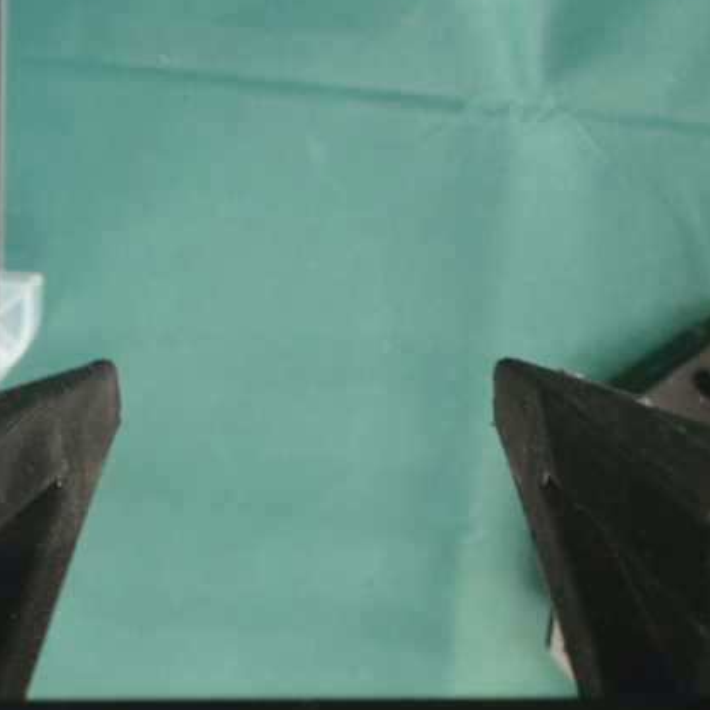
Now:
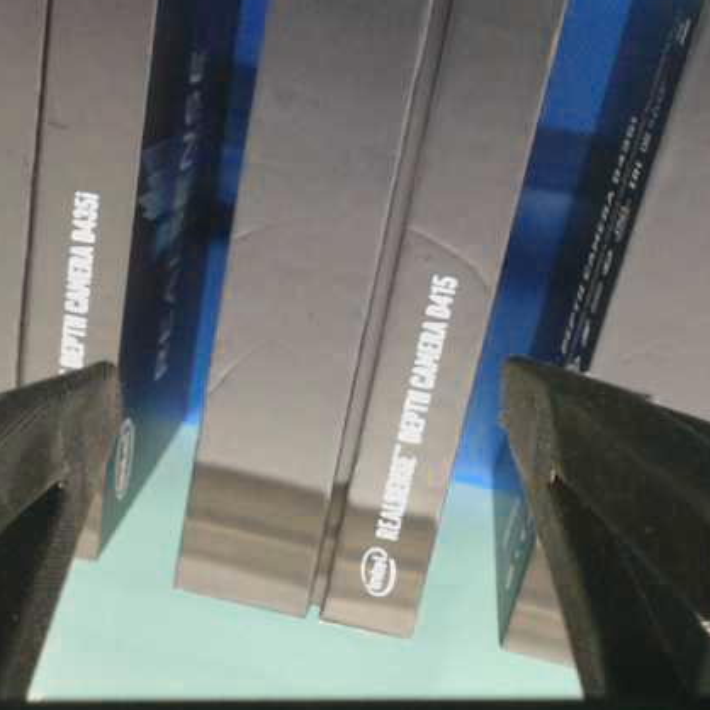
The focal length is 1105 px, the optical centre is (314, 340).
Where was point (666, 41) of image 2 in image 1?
out of view
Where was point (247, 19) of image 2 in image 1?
out of view
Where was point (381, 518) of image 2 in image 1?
out of view
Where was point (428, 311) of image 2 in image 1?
out of view
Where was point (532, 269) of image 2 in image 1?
out of view
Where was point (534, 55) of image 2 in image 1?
out of view
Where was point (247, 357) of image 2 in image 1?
out of view
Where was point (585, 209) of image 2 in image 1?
out of view
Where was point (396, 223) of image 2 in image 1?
out of view
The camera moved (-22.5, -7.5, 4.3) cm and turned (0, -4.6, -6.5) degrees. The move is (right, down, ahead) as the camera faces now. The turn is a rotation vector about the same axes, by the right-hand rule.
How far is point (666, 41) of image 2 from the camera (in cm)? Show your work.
Same point in image 1: out of view, so can't triangulate
Depth ≈ 22.4 cm
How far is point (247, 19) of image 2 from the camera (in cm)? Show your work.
Same point in image 1: out of view, so can't triangulate
Depth ≈ 29.9 cm
